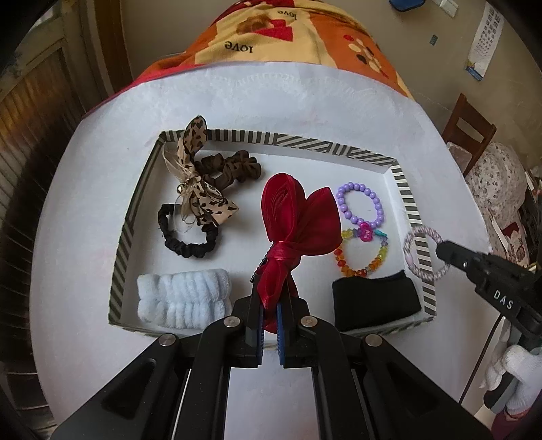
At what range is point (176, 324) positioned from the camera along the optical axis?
0.141 m

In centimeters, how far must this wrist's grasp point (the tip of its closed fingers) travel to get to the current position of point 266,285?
2.9

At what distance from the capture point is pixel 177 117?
251 millimetres

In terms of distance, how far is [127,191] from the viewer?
215 millimetres

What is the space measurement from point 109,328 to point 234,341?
18.1 cm

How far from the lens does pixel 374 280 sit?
0.186 m

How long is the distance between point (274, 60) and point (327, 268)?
34.2 centimetres

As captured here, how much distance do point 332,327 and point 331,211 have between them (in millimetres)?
91

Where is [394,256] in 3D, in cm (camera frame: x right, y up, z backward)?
(15.6, -3.8, -22.9)

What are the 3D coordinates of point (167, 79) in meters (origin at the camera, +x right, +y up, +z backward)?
(-0.169, 0.242, -0.245)

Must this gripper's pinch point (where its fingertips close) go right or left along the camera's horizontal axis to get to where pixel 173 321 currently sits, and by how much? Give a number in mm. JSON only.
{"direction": "left", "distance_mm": 77}

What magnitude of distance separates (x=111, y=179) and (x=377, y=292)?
13.71 inches

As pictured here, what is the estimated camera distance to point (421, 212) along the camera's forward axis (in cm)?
27.4

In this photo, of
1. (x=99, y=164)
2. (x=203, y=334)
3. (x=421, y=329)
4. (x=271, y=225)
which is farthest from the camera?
(x=99, y=164)

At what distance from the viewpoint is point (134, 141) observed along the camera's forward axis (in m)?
0.242

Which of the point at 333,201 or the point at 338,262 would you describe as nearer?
the point at 333,201

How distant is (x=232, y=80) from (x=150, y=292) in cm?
31.2

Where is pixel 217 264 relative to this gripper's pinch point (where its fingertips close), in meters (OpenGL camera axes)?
(-0.052, -0.002, -0.066)

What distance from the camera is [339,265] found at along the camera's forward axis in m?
0.212

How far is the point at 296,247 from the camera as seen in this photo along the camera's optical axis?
125mm

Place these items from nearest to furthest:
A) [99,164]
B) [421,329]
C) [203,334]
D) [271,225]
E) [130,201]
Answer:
[203,334], [271,225], [130,201], [421,329], [99,164]

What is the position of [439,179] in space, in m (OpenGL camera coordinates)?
(0.351, 0.099, -0.322)

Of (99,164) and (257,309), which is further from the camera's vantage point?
(99,164)

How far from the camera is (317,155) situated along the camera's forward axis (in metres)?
0.265

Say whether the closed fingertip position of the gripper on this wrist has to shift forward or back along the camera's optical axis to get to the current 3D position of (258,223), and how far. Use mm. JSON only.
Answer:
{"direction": "forward", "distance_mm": 90}

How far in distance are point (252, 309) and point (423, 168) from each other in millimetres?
421

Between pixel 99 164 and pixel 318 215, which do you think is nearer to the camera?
pixel 318 215
